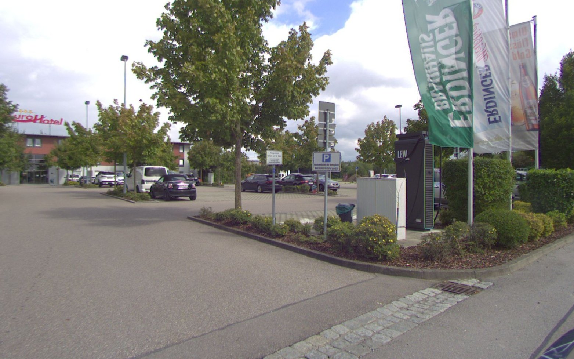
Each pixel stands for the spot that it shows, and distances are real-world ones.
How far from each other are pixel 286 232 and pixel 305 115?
13.7ft

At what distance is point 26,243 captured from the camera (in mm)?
7060

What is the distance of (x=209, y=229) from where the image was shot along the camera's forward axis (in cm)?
925

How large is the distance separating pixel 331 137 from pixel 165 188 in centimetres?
1301

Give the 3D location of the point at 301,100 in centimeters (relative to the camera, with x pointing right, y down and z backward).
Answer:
(37, -212, -1012)

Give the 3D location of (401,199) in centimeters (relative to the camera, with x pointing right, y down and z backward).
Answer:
(242, 41, -795)

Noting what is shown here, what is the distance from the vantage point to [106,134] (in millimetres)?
23894

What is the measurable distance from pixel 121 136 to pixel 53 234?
11396 millimetres

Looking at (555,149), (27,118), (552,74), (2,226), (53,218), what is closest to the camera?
(2,226)

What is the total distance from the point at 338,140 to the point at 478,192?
58.4 feet

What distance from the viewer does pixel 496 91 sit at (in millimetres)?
10625

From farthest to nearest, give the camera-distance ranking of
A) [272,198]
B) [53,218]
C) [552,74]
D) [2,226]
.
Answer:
[272,198] → [552,74] → [53,218] → [2,226]

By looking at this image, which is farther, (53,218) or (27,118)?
(27,118)

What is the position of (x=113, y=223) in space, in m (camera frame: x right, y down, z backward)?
(-4.92, 1.19, -10.01)

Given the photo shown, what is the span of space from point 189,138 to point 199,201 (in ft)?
23.5

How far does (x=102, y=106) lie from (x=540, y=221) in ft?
77.3

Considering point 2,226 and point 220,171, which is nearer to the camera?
point 2,226

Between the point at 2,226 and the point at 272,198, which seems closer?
the point at 2,226

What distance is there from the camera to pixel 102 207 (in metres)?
14.5

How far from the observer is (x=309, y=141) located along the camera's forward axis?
2670 centimetres

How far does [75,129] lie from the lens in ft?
105

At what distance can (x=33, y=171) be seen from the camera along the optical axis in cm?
6153

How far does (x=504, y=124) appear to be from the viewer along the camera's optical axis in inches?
419
